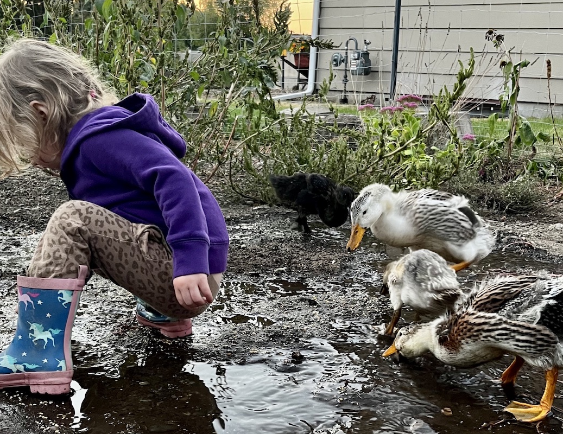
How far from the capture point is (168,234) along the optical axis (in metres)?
2.43

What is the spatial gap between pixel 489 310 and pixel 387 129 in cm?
313

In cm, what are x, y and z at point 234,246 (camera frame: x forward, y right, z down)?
(456, -35, 21)

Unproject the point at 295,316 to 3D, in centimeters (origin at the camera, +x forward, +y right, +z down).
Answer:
(337, 8, 54)

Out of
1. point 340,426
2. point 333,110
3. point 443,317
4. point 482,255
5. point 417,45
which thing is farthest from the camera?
point 417,45

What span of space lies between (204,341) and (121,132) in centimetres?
109

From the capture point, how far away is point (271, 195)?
581 centimetres

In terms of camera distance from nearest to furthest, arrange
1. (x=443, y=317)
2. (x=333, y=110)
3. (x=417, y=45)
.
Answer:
(x=443, y=317) < (x=333, y=110) < (x=417, y=45)

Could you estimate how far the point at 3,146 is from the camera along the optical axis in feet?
8.74

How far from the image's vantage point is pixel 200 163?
6.24 metres

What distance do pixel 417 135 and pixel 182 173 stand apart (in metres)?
3.37

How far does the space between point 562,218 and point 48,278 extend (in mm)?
4773

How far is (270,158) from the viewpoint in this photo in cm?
594

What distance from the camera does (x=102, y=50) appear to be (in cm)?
474

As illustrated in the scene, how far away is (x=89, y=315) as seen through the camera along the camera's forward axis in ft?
10.7

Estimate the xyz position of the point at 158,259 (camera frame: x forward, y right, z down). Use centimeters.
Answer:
(259, -51, 18)

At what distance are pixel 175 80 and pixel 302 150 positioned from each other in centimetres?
141

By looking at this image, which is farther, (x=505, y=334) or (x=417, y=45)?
(x=417, y=45)

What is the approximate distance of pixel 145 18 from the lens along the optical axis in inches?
173

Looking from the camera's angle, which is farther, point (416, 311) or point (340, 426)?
point (416, 311)

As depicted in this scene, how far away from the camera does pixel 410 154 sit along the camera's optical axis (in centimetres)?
531

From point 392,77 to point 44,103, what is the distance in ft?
23.5

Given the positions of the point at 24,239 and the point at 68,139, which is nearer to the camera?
the point at 68,139
